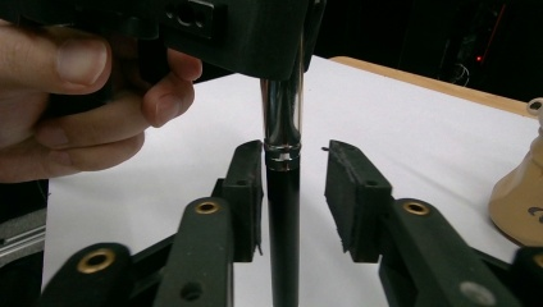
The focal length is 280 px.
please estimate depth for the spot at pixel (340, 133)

Estimated at 32.9 centimeters.

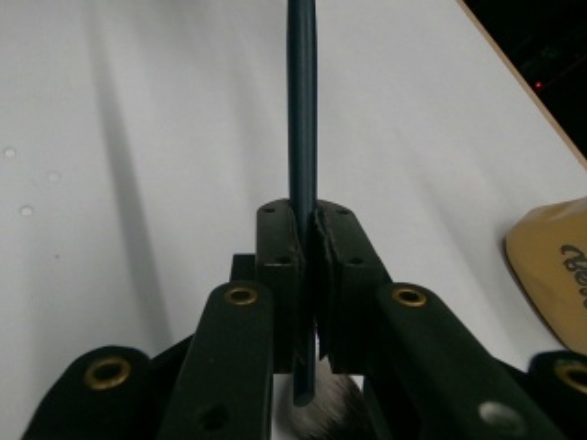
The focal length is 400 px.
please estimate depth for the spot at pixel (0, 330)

Estimated at 9.7 centimeters.

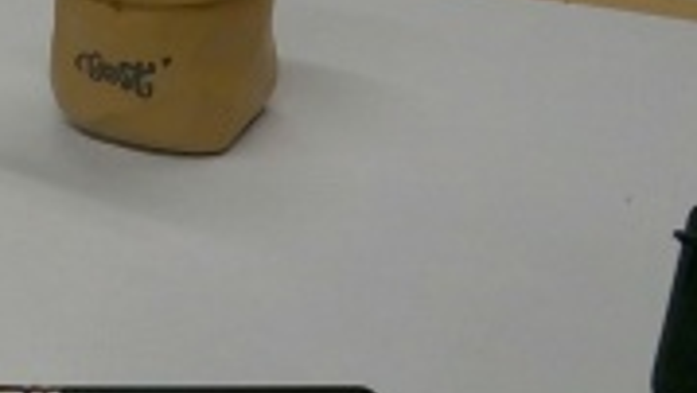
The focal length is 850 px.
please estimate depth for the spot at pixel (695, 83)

Estimated at 36.8 centimeters.

